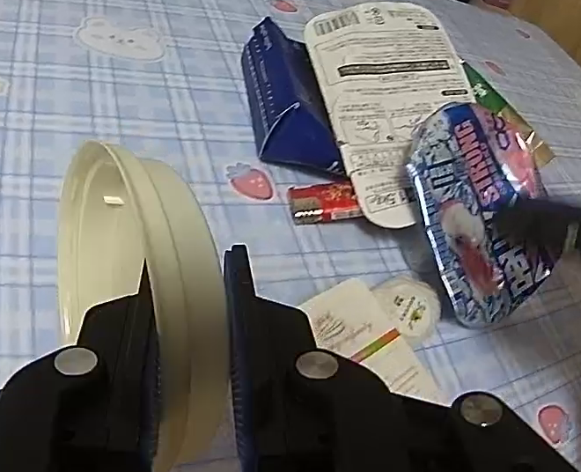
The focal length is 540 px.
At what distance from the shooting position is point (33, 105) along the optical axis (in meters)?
0.286

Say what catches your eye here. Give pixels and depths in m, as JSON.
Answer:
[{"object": "white card", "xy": [364, 345], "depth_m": 0.258}, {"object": "cream plastic lid", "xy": [187, 283], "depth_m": 0.103}]

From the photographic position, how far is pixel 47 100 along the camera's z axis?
293 mm

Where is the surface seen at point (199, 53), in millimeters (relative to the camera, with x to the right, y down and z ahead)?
(-66, -135, 382)

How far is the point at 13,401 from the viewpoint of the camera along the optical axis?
0.218 feet

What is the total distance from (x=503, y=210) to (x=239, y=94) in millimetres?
206

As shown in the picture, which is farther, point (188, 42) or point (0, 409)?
point (188, 42)

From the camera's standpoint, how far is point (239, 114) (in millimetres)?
352

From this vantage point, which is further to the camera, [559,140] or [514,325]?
[559,140]

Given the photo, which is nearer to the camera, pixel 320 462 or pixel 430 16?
pixel 320 462

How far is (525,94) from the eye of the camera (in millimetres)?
573

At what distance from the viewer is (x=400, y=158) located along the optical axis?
0.317m

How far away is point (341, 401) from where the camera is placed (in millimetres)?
75

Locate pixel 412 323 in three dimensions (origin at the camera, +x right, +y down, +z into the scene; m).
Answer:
(0.063, 0.046, 0.273)

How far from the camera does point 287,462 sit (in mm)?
70

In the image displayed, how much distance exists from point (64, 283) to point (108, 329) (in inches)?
4.33

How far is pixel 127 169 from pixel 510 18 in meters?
0.832

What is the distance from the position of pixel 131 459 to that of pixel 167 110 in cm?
28.8
